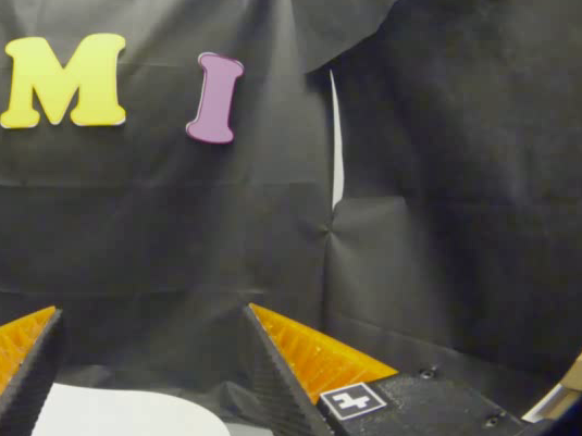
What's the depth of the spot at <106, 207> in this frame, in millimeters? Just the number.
924
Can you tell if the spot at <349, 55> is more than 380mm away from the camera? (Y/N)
Y
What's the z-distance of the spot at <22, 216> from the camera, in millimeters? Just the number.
820
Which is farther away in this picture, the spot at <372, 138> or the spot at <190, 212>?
spot at <190, 212>
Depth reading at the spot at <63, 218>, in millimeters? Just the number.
877
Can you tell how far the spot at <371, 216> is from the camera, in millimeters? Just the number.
925
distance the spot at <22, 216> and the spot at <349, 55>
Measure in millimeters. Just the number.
1096
